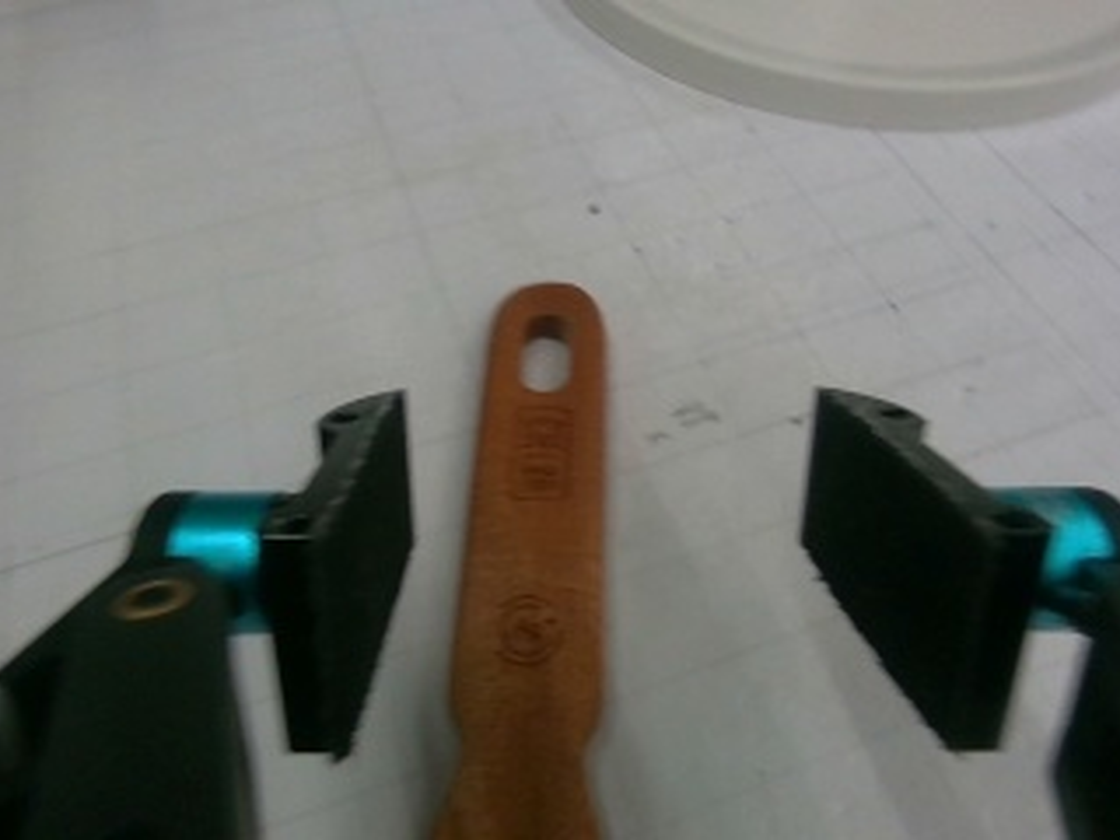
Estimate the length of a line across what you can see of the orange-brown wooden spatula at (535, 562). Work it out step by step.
Physical span: about 2.4 cm
Edges: (463, 560), (603, 564)
Span in pixels = sqrt((603 - 463)^2 + (564 - 560)^2) = 140 px
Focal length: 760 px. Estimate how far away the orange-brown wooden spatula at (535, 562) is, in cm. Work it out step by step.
Depth = focal length * physical span / span in pixels = 760 * 2.4 / 140 = 13.0 cm
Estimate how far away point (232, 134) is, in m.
0.209
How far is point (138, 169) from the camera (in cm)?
20.1
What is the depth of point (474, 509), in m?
0.136
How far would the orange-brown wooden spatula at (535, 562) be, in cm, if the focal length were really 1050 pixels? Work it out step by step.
Depth = focal length * physical span / span in pixels = 1050 * 2.4 / 140 = 18.0 cm
